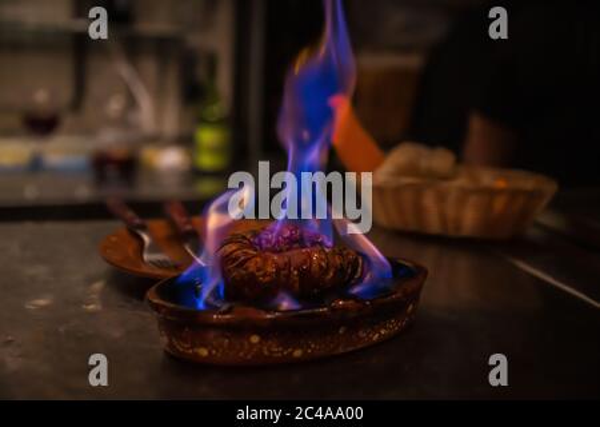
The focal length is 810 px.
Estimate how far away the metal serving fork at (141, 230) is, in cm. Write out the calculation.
Opposite edges: (111, 197), (163, 267)
True size ~ 13.0 cm
Apparent size = sqrt((163 - 111)**2 + (267 - 197)**2) = 87 px
Distance from the camera = focal length * true size / apparent size = 810 * 13.0 / 87 = 121.0 cm
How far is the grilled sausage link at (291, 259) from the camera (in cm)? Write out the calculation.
Opposite edges: (219, 269), (359, 254)
True size ~ 14.3 cm
Apparent size = sqrt((359 - 219)**2 + (269 - 254)**2) = 141 px
Distance from the camera = focal length * true size / apparent size = 810 * 14.3 / 141 = 82.1 cm
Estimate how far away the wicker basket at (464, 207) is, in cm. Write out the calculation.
Opposite edges: (373, 187), (553, 197)
True size ~ 30.6 cm
Apparent size = sqrt((553 - 373)**2 + (197 - 187)**2) = 180 px
Distance from the camera = focal length * true size / apparent size = 810 * 30.6 / 180 = 137.7 cm
